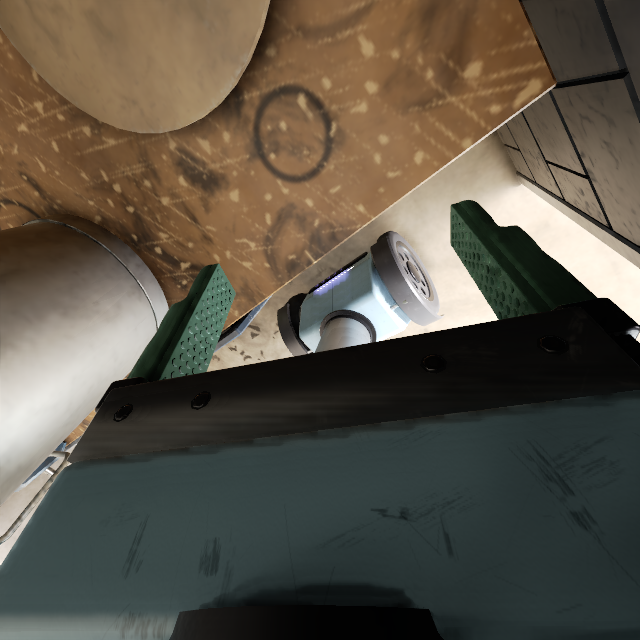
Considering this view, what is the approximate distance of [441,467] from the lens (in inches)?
1.75

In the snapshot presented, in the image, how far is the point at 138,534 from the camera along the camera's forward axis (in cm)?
4.9

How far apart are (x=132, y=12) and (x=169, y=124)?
0.272ft

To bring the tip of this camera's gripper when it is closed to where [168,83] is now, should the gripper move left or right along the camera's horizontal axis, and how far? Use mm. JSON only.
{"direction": "left", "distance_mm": 151}

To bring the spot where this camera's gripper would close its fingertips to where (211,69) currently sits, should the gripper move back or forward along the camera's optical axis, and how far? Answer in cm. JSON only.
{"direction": "forward", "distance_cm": 13.0}

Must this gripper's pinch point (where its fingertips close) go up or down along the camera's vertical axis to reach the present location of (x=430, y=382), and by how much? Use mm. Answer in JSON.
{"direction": "down", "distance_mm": 44}

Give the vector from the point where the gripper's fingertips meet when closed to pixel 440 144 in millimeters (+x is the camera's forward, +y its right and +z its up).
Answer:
(139, 109, 133)

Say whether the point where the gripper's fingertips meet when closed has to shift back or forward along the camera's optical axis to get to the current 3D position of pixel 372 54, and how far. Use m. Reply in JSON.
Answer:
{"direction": "forward", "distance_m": 0.116}

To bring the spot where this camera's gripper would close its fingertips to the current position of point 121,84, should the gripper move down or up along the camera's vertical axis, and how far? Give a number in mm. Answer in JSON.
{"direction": "up", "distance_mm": 202}

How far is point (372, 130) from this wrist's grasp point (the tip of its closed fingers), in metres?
0.216

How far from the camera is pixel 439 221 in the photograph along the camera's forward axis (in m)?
1.117

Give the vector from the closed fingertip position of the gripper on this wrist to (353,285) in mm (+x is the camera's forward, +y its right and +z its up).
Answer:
(877, 107, 84)

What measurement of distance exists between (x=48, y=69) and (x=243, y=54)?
0.223m

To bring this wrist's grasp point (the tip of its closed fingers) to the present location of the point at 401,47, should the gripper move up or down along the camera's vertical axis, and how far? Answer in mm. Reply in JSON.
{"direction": "up", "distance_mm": 198}

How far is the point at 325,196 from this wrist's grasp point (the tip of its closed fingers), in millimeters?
220

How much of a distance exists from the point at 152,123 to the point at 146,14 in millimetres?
86

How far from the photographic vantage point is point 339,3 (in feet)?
0.831

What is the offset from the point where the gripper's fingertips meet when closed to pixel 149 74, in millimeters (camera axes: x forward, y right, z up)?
(142, -168, 202)

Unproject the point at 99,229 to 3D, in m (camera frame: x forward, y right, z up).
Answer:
(0.441, -0.319, 0.131)

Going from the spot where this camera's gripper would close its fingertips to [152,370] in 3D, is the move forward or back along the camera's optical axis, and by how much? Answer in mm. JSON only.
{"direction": "back", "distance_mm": 47}
